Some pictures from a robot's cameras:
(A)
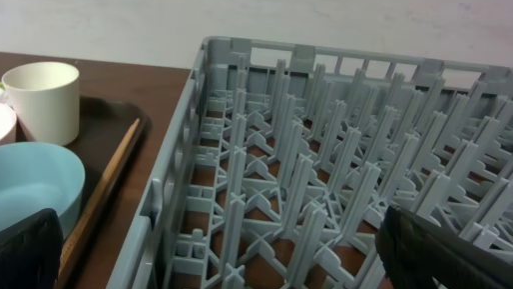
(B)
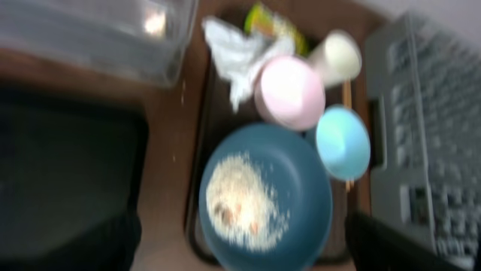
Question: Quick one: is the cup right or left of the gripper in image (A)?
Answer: Left.

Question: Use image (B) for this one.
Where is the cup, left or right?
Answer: Right.

